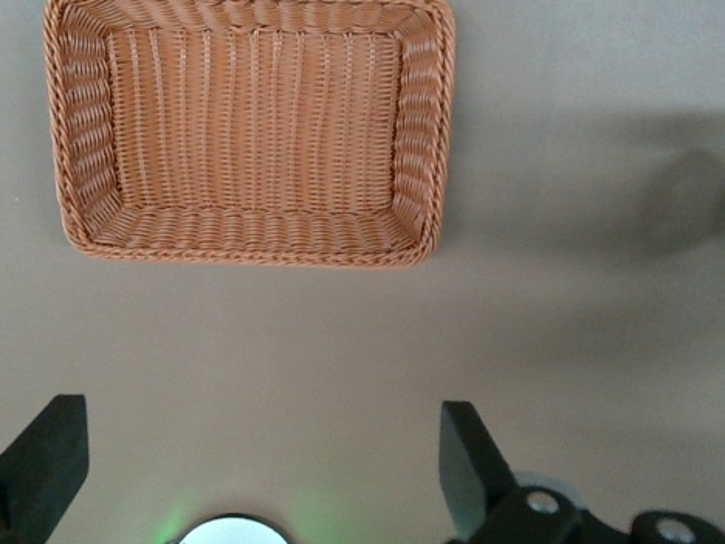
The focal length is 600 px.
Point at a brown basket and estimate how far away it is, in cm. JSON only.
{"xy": [240, 121], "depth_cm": 58.0}
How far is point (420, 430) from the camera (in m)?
0.673
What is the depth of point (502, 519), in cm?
10.1
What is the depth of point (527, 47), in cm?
56.6
